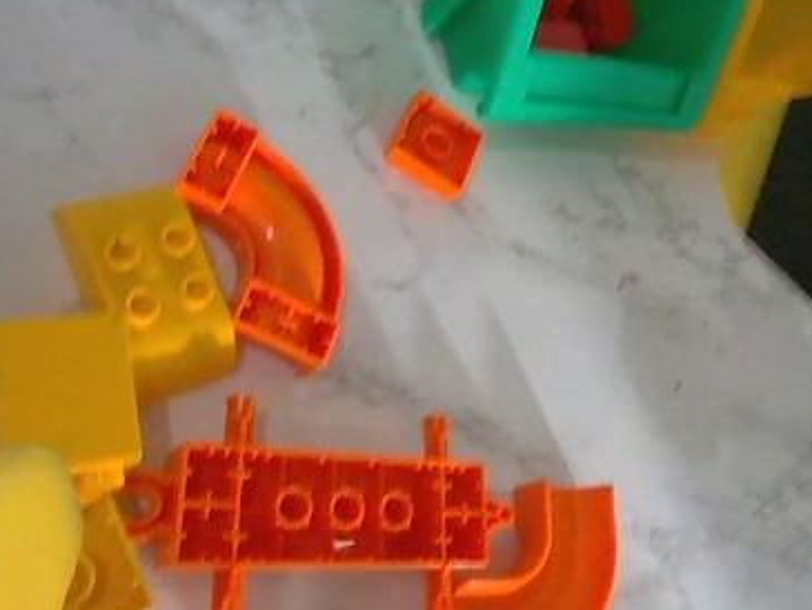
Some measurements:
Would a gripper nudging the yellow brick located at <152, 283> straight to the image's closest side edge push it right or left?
Left
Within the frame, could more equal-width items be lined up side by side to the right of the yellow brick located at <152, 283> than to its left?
Yes
